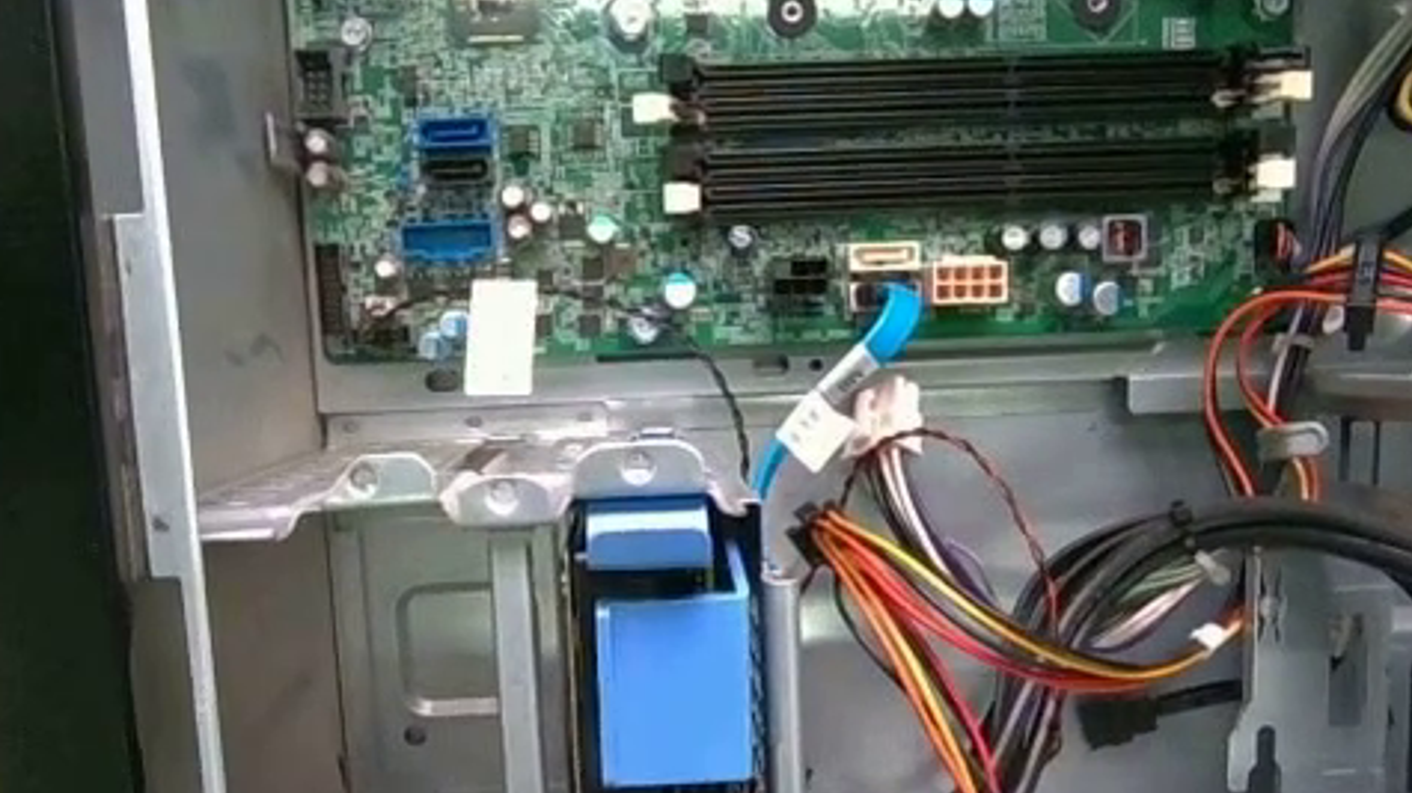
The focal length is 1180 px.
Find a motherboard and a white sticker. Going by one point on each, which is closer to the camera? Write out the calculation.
Motherboard: at (706, 54), depth ≈ 28.4 cm
White sticker: at (500, 340), depth ≈ 23.3 cm
Depths: 23.3 < 28.4
Closer to the camera: white sticker
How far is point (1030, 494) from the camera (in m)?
0.313
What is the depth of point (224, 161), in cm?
23.8
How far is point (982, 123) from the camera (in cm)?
28.5
